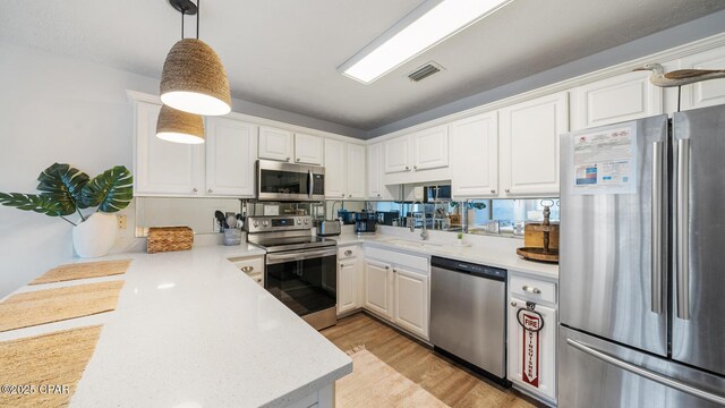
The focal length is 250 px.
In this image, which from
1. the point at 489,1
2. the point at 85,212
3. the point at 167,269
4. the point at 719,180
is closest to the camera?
the point at 719,180

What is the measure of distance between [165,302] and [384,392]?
1.53m

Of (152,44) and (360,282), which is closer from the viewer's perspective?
(152,44)

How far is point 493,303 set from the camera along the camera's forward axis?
1.84 meters

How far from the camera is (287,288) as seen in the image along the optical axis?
240 cm

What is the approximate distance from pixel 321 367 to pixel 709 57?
2421 mm

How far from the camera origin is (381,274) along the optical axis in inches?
108

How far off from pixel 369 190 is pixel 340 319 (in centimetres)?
164

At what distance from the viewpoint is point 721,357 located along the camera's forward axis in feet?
3.39

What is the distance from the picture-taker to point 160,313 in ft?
3.17

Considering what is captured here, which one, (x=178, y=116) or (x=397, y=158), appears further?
(x=397, y=158)

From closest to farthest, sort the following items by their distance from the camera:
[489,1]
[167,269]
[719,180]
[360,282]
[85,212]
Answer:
1. [719,180]
2. [489,1]
3. [167,269]
4. [85,212]
5. [360,282]

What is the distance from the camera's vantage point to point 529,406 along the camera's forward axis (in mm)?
1664

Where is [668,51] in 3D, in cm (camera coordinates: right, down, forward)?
(176, -87, 145)

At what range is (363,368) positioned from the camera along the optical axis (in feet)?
6.66

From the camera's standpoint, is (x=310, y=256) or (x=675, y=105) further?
(x=310, y=256)

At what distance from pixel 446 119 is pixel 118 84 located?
9.71ft

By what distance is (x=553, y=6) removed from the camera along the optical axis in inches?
58.2

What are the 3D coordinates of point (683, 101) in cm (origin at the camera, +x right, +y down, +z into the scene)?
(181, -58, 143)

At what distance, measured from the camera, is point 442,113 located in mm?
2986

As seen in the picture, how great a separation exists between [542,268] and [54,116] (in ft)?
12.4

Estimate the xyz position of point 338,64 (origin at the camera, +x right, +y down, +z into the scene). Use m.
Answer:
(-0.20, -1.15, 2.08)

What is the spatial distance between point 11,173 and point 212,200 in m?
1.27
